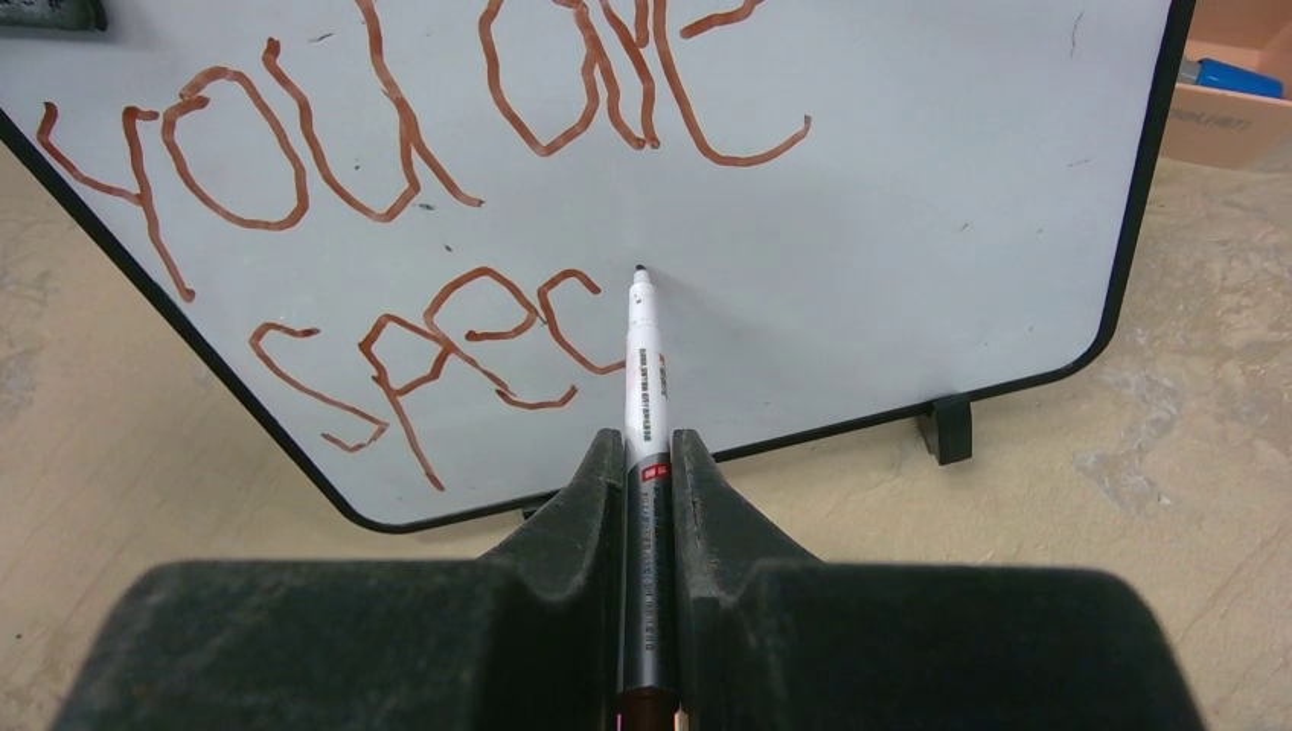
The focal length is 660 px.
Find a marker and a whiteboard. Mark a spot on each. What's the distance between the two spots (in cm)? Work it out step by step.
Marker: pixel (648, 407), depth ≈ 15.0 cm
Whiteboard: pixel (378, 181), depth ≈ 18.0 cm
Difference across the image ≈ 9.6 cm
Depth difference = 18.0 - 15.0 = 3.0 cm
Straight-line distance = sqrt(difference across the image^2 + depth difference^2) = sqrt(9.6^2 + 3.0^2) = 10.1 cm
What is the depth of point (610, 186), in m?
0.185
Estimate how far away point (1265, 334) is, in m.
0.264
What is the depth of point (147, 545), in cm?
31.2
